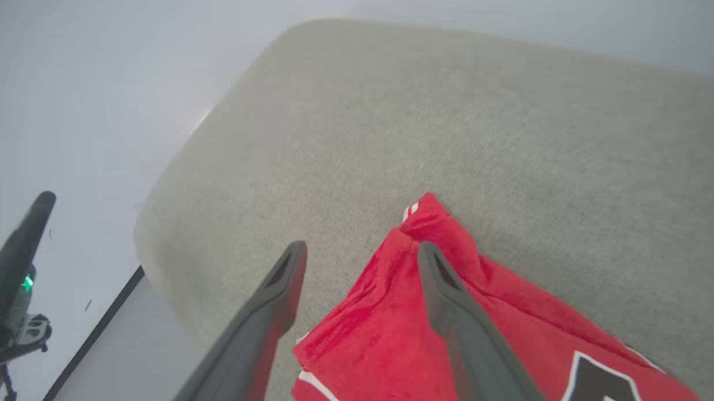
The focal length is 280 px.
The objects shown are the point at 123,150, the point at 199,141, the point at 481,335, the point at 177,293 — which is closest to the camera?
the point at 481,335

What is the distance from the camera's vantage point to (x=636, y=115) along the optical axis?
231 mm

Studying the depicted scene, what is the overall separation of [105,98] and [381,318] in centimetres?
80.1

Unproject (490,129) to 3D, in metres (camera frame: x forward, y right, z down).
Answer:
(0.272, 0.129, -0.068)

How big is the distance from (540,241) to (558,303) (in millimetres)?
47

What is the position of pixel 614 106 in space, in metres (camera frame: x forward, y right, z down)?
(0.242, 0.230, -0.084)

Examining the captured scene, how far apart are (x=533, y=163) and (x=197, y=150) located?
0.470 m

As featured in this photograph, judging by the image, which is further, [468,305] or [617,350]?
[617,350]

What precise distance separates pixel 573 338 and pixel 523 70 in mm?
260

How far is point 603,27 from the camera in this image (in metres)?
0.373

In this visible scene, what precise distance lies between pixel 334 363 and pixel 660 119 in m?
0.327

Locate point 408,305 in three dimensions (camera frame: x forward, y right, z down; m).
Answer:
(0.191, 0.035, 0.071)

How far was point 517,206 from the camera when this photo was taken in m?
0.230

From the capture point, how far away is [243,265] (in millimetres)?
322

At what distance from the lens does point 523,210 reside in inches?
8.93

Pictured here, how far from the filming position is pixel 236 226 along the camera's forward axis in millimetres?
350

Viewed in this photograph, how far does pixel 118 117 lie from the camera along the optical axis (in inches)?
26.19

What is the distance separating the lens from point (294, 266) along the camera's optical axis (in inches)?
3.69

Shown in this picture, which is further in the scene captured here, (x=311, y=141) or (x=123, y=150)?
(x=123, y=150)

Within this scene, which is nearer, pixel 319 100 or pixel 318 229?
pixel 318 229

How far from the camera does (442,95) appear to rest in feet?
1.033

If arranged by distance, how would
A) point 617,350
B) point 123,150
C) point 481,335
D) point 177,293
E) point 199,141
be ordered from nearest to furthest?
point 481,335
point 617,350
point 177,293
point 199,141
point 123,150

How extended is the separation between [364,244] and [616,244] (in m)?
0.192
